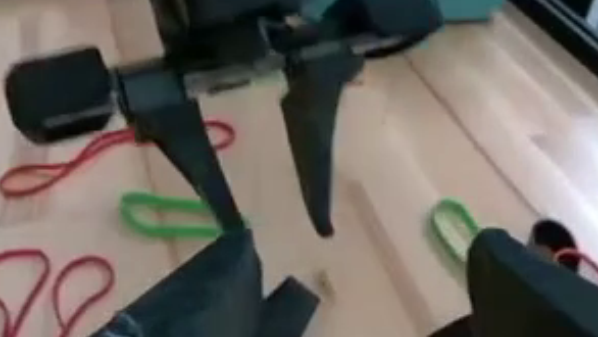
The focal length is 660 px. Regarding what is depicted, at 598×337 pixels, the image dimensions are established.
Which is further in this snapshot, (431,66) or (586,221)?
(431,66)

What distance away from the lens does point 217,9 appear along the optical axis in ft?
0.761

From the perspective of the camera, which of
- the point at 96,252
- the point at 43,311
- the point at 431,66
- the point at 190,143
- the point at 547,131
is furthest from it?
the point at 431,66

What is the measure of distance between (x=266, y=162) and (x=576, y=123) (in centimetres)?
22.3

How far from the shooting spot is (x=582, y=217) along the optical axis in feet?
1.286

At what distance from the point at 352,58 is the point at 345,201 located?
12.7 cm

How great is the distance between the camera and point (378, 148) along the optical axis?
0.429m

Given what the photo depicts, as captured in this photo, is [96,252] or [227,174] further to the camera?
[227,174]

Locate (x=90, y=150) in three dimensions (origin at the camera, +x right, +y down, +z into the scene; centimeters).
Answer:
(-12.8, -1.2, 41.2)

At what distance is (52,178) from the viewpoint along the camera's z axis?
0.391 meters

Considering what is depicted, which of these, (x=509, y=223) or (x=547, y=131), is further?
(x=547, y=131)

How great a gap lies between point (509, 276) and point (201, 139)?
0.201 m

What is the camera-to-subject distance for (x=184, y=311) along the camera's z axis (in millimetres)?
75

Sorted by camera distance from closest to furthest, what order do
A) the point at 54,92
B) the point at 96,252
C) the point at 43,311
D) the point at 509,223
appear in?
the point at 54,92 < the point at 43,311 < the point at 96,252 < the point at 509,223

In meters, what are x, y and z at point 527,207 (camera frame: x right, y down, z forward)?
(0.137, 0.023, 0.396)

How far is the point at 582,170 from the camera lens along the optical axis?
0.424 meters

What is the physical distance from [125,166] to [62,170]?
0.121 feet

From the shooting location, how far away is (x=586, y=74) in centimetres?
51.1

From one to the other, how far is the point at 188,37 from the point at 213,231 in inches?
5.20

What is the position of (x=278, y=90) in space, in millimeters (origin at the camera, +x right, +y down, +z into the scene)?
(-14, -55, 470)

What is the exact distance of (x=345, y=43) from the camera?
11.49 inches

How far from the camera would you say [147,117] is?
10.32 inches

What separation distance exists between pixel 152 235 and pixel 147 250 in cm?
1.0
